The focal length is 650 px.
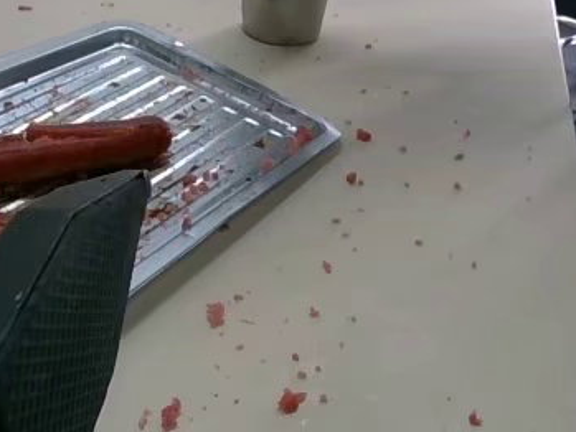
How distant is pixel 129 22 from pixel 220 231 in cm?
16.9

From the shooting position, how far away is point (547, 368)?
8.09 inches

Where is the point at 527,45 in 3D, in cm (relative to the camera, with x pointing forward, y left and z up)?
(43.2, -16.5, 11.8)

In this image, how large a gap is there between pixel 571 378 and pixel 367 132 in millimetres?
147

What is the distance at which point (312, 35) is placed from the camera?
1.283ft

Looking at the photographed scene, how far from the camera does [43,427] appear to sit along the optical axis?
6.9cm

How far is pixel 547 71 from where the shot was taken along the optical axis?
0.399 meters

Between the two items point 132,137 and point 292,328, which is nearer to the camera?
point 292,328

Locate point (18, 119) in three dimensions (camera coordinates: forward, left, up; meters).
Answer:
(0.272, 0.111, 0.040)

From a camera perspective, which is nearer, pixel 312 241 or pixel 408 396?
pixel 408 396

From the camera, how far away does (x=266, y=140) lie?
0.940ft

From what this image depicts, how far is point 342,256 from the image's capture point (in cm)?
23.5

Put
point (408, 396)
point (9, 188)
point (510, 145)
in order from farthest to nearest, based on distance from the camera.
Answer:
point (510, 145), point (9, 188), point (408, 396)

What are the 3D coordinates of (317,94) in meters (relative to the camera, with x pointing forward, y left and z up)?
(0.338, -0.016, 0.064)

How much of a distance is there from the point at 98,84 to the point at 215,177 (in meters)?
0.086

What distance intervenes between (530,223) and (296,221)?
0.098m

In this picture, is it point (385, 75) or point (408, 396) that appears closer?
point (408, 396)

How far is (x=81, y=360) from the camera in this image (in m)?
0.078

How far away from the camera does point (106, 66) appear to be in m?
0.319

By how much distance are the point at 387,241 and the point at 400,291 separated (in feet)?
0.084

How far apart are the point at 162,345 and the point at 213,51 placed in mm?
214

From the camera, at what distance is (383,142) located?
30.5 centimetres

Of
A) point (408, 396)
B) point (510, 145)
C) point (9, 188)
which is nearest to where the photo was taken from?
point (408, 396)
